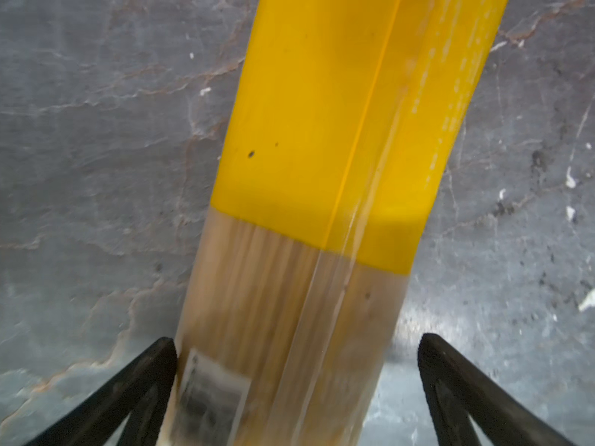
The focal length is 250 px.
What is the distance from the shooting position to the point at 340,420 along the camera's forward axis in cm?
8.4

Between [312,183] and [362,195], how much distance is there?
0.050 ft

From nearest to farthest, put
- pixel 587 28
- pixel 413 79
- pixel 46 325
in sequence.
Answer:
pixel 413 79, pixel 587 28, pixel 46 325

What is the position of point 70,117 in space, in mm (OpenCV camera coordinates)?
(-99, -43, 107)

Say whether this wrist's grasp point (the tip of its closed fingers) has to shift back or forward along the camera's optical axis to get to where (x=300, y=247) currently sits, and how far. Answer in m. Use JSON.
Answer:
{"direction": "back", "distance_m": 0.019}

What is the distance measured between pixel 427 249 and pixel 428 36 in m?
0.076

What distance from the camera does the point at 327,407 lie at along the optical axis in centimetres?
8.2

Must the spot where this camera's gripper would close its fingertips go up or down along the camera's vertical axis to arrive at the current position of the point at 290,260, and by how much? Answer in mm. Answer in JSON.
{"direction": "up", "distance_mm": 36}

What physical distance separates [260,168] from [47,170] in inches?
4.17

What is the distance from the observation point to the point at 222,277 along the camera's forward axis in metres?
0.080

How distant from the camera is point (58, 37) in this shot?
0.103 metres

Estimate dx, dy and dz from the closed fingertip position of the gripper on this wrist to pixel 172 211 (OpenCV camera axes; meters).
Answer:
(-0.055, -0.052, 0.015)

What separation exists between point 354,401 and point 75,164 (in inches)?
5.67

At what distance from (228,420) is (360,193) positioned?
3.12 inches

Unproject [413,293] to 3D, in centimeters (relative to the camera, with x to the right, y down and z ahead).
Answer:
(5.2, 2.9, 11.3)

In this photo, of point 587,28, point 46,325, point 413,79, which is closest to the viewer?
point 413,79

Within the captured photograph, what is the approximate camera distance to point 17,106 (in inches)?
4.22

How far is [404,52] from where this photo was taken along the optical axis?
7.1 cm

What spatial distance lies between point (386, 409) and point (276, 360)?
2.99 inches

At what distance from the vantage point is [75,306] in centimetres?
11.8

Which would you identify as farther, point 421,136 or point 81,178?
point 81,178

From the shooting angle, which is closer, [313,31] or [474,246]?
[313,31]

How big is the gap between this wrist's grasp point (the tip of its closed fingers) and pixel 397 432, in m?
0.071

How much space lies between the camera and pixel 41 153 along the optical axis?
0.109m

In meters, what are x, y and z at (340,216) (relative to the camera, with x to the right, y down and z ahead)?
(0.013, -0.002, 0.076)

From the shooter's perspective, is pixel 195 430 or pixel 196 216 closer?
pixel 195 430

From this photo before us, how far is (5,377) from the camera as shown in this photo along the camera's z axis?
123 mm
